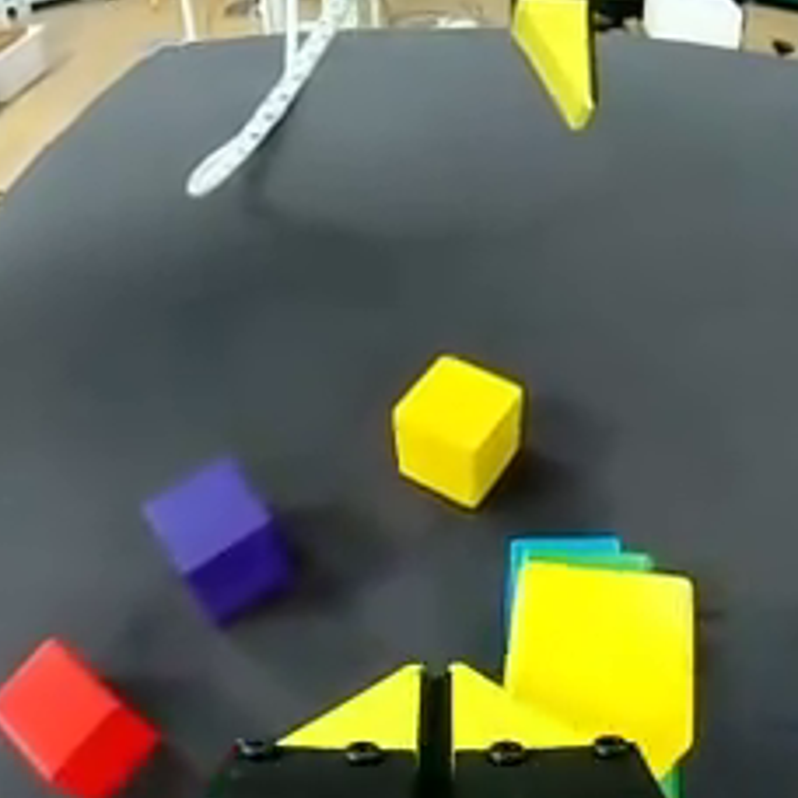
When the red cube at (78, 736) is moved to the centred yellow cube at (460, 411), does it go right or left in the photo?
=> Right
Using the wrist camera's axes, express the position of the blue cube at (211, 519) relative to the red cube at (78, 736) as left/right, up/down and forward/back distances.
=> 1.0 inches right, 2.0 inches up, 1.8 inches forward
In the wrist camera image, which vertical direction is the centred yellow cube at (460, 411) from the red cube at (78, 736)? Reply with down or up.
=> Up
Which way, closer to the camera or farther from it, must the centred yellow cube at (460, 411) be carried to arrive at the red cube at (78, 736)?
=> Closer
